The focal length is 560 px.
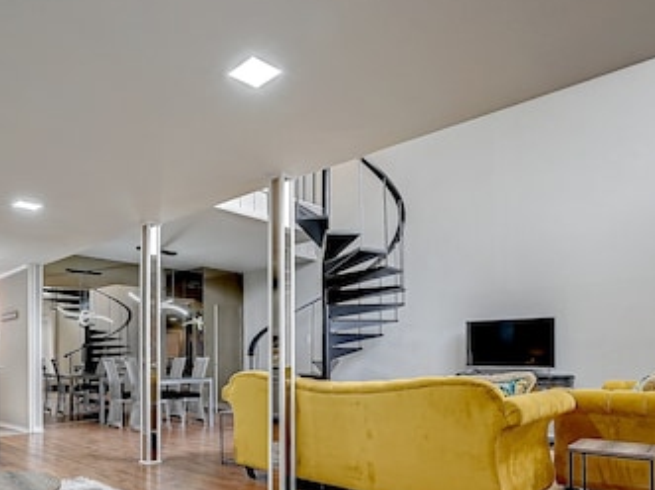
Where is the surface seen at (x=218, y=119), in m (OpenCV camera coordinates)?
(-0.62, -0.69, 3.16)

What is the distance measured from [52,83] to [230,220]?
12.2ft

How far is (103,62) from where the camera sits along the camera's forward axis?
250 cm

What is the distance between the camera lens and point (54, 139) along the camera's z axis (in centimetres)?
335

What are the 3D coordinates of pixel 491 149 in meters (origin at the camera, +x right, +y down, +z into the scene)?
(1.94, -1.12, 7.17)

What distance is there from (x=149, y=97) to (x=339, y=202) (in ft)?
18.8

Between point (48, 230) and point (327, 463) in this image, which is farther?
point (48, 230)

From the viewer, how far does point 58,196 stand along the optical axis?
4536 mm

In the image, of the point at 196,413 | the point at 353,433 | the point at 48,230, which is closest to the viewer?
the point at 353,433

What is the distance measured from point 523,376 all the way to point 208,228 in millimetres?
4178

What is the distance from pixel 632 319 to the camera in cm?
587

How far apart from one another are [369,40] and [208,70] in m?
0.74

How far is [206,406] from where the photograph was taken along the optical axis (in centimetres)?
823

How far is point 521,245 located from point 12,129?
542cm

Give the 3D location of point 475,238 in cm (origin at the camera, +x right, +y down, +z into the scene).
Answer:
(176, -5, 707)

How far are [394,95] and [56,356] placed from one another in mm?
10233

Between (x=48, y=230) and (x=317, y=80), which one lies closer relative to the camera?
(x=317, y=80)

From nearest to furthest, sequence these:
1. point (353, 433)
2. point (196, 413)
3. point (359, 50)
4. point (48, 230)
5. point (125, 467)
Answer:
1. point (359, 50)
2. point (353, 433)
3. point (125, 467)
4. point (48, 230)
5. point (196, 413)

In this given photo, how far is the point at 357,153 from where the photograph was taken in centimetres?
383

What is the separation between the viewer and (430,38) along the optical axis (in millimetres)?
2441

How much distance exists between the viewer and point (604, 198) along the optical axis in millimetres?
6240

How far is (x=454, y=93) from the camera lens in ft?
9.73

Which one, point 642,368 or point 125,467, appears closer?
point 125,467
